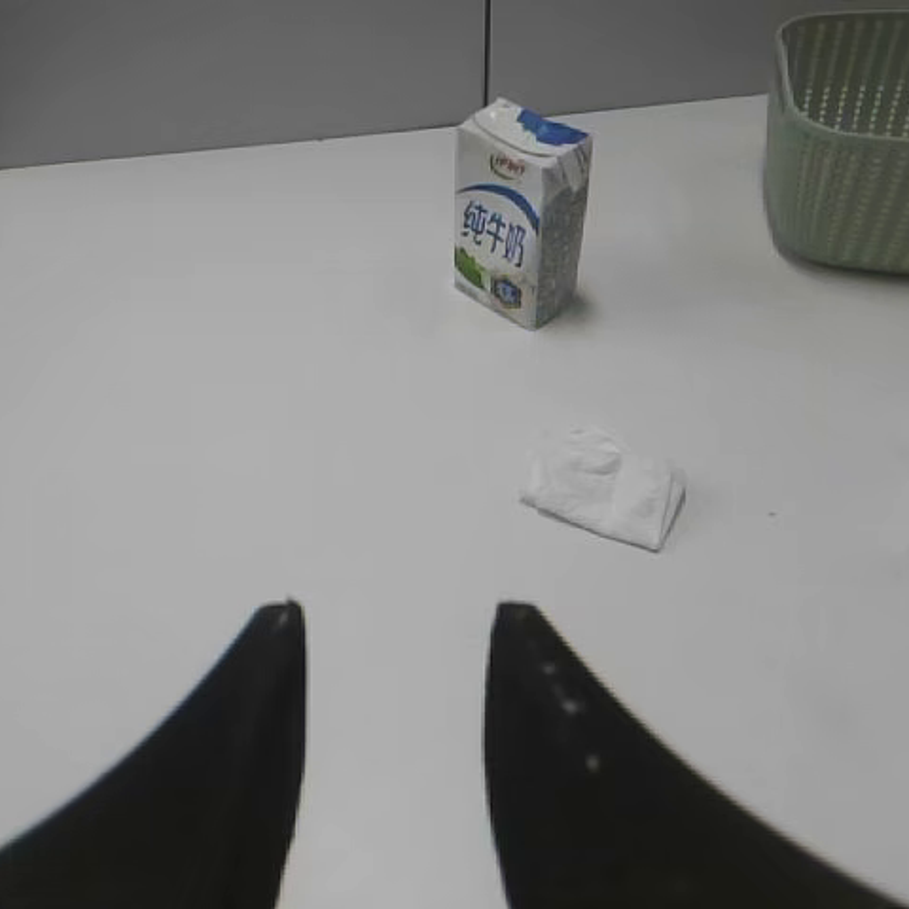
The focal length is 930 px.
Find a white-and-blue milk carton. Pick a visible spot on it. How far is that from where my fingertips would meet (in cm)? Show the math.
Where the fingertips would meet: pixel (391, 668), depth ≈ 12.0 cm
White-and-blue milk carton: pixel (519, 214), depth ≈ 46.4 cm
Ahead = object depth - fingertip depth = 46.4 - 12.0 = 34.4 cm
Right of the fingertips ≈ 7.0 cm
Down from the fingertips ≈ -13.6 cm
Distance = √(ahead² + right² + down²) = √(34.4² + 7.0² + (-13.6)²) = 37.6 cm
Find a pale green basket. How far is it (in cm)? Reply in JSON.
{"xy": [887, 142], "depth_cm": 45.4}
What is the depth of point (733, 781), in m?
0.334
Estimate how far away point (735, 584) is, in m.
0.390
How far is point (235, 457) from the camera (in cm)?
45.8
